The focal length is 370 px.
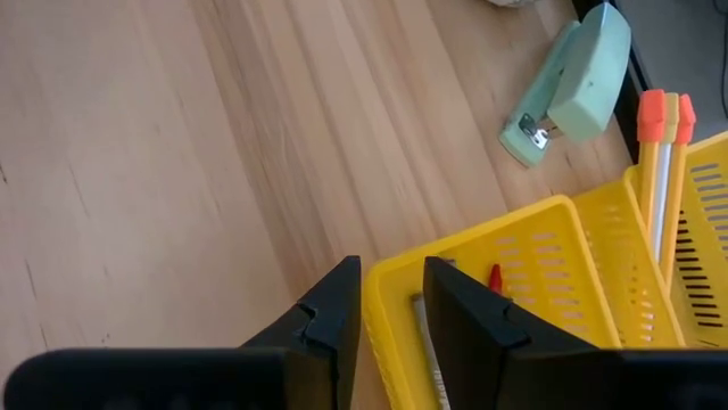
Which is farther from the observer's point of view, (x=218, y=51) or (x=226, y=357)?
(x=218, y=51)

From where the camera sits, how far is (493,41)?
24.9cm

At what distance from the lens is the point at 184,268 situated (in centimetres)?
16.7

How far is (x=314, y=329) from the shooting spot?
63 mm

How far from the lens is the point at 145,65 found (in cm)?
17.3

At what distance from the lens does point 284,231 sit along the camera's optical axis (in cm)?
18.5

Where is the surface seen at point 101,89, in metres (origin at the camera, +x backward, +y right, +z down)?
(-0.165, -0.117, -0.053)

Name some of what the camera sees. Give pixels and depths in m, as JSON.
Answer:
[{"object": "bright yellow slotted plastic bins", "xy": [535, 284], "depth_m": 0.204}]

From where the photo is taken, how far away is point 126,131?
16.7cm

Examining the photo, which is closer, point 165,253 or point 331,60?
point 165,253

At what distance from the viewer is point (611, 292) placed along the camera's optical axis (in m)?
0.225

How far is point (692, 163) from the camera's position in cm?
24.6

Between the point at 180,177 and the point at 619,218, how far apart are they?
0.755ft

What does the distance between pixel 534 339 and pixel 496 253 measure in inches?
6.48

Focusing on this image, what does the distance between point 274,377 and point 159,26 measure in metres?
0.198

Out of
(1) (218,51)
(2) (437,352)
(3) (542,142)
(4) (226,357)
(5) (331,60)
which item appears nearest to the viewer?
(4) (226,357)

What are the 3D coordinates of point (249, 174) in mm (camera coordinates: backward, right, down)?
(-183, -55, -16)

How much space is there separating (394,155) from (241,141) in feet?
0.273
